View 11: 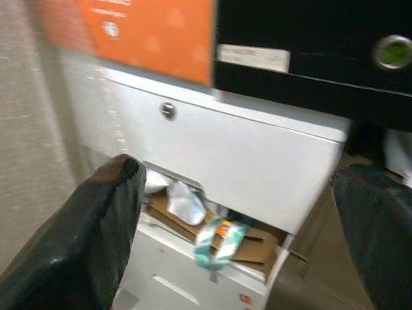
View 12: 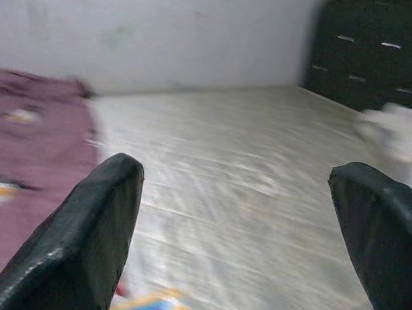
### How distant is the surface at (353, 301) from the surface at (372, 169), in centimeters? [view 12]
55.0

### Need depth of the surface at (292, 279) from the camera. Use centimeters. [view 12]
54.9

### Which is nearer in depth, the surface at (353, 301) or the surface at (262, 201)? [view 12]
surface at (353, 301)

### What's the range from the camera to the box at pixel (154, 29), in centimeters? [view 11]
30.5

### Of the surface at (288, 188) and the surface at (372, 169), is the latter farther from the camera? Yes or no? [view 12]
No.

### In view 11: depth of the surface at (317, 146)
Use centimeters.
29.4

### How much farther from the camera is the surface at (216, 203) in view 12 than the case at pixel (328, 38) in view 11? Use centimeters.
49.8

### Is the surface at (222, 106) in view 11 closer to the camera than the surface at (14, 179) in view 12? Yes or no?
Yes.

